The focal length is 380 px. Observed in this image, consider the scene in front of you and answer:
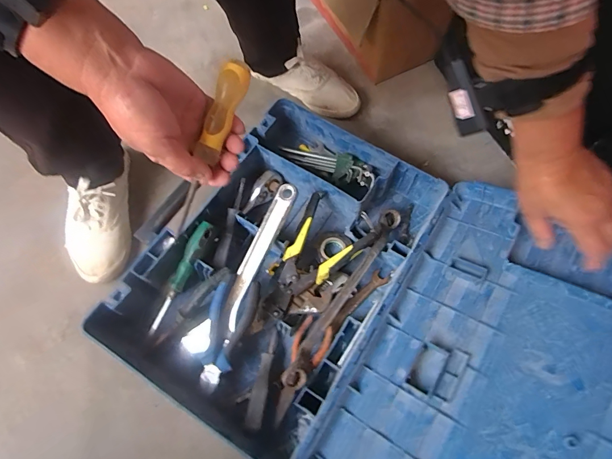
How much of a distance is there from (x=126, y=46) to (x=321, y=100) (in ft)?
1.55

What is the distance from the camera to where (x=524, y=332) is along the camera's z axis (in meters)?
0.44

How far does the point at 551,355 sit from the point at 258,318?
0.38m

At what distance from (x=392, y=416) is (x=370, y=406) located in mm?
28

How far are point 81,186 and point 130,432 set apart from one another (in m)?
0.36

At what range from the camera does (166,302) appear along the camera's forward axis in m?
0.55

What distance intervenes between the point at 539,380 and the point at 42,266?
2.411 feet

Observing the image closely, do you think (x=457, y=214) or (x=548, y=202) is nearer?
(x=548, y=202)

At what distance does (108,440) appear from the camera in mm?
539

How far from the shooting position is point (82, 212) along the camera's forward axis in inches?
23.67

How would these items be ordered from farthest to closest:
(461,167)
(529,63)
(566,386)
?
(461,167) → (566,386) → (529,63)

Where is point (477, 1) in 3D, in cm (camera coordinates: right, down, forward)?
(12.3, -16.3, 26.2)

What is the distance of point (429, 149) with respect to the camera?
0.72 m

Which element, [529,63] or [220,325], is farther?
[220,325]

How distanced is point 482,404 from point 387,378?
10.9cm

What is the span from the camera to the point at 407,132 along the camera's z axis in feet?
2.39

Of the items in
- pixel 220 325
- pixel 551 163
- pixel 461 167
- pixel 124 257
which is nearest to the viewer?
pixel 551 163

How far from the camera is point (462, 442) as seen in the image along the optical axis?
15.79 inches

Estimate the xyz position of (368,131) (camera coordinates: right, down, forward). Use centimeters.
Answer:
(12.4, -19.2, 72.8)

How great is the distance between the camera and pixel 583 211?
0.33 meters

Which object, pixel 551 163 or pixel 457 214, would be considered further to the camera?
pixel 457 214

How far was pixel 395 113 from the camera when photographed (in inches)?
29.02

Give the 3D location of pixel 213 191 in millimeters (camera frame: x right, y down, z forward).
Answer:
(-137, -58, 578)
